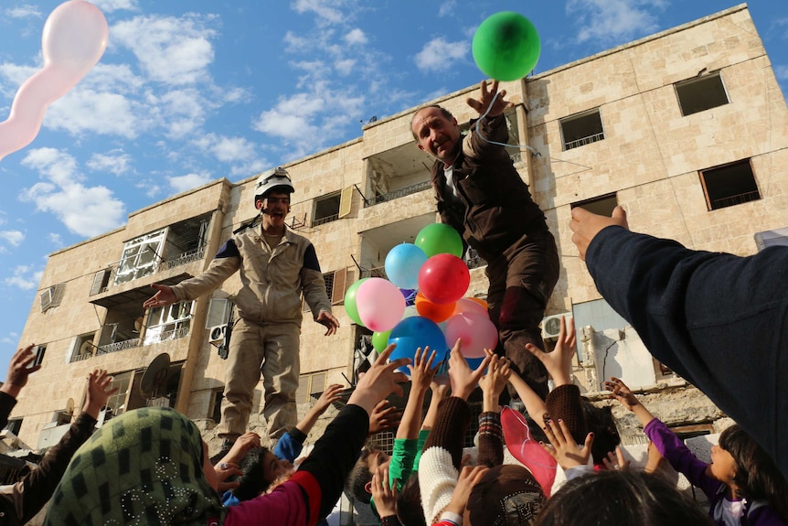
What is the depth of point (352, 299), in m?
4.40
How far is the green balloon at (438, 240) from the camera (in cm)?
427.7
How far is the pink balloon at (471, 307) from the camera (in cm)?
394.4
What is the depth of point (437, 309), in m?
3.86
